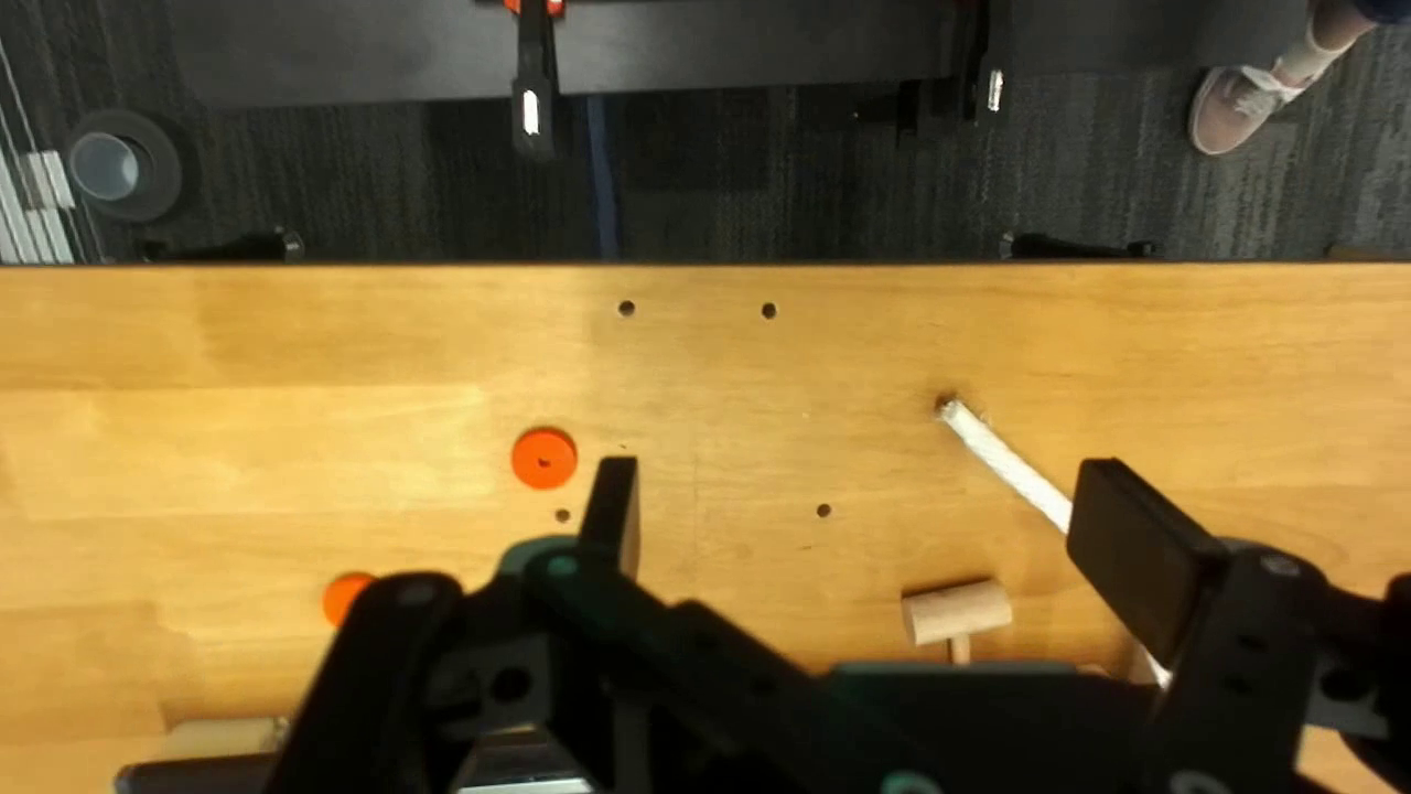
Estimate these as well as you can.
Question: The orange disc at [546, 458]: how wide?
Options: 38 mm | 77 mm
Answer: 38 mm

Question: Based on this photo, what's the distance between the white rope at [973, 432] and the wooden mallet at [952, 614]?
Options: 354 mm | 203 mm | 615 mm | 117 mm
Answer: 117 mm

